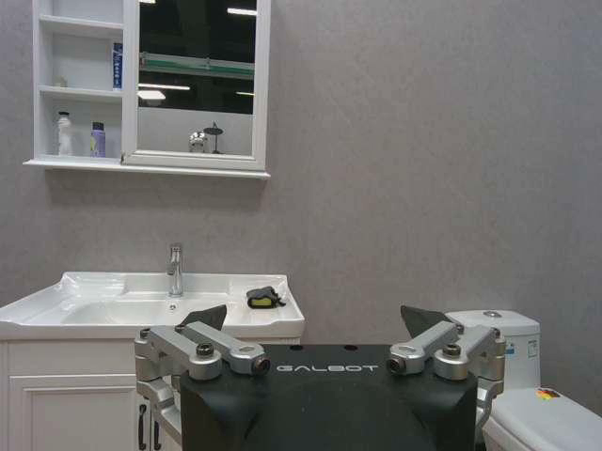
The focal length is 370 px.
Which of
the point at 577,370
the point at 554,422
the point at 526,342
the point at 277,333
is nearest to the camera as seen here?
the point at 277,333

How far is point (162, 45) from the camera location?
3.981 feet

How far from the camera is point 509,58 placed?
1499mm

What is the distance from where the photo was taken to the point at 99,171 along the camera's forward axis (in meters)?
1.303

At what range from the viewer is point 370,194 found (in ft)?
4.801

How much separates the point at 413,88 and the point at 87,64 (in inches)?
47.24

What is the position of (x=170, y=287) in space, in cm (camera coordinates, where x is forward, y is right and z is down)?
(130.3, -44.8, 21.3)

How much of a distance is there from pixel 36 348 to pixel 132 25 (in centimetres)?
99.3

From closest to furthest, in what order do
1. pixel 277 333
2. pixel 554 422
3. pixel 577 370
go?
pixel 277 333 → pixel 554 422 → pixel 577 370

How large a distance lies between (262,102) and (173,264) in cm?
63.7

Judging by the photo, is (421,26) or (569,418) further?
(421,26)

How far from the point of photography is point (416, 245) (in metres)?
1.512

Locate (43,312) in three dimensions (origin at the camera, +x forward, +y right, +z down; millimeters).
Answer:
(1061, -736, 246)

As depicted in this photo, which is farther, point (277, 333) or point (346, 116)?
point (346, 116)

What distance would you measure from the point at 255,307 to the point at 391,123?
0.881m

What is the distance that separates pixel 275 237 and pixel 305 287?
231 mm

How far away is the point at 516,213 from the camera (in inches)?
61.62

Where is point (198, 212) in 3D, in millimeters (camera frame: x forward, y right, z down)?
(1366, -364, -57)

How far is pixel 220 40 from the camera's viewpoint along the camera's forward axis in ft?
4.077

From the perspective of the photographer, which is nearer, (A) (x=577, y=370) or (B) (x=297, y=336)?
(B) (x=297, y=336)

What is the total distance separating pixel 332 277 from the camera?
146.7 cm

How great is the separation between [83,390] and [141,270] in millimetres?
509

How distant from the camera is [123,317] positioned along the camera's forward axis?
3.994 feet
